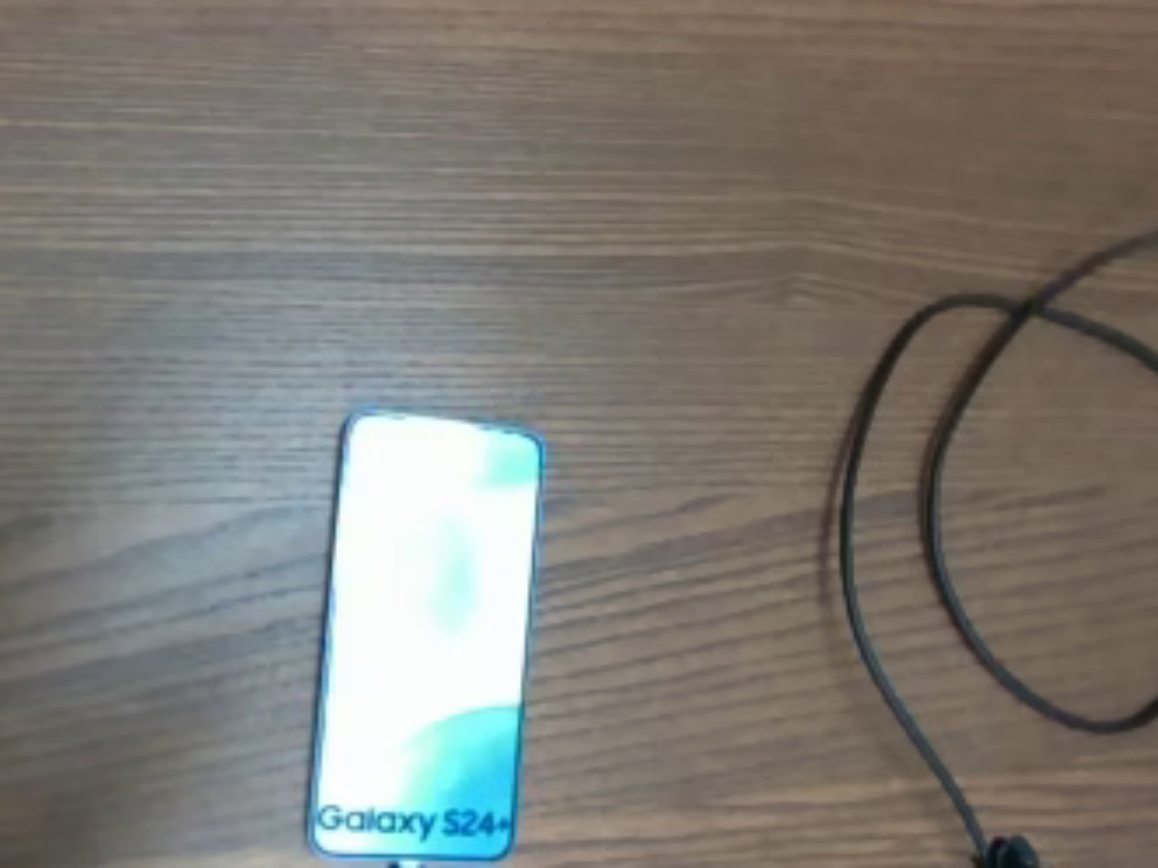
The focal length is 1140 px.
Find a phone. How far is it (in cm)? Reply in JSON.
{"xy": [439, 516], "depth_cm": 41.6}
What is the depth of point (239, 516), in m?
0.41
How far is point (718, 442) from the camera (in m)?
0.46
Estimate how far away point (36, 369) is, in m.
0.39
